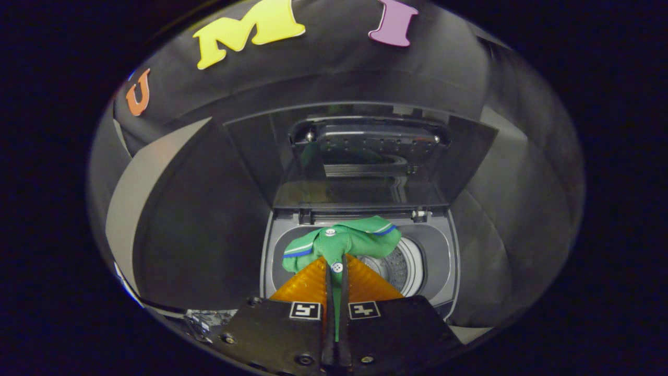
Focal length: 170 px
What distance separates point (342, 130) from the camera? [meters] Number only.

0.176

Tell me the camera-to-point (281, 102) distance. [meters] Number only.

0.469

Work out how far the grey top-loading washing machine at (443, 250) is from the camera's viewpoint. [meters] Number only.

0.263

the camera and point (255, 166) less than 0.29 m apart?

yes

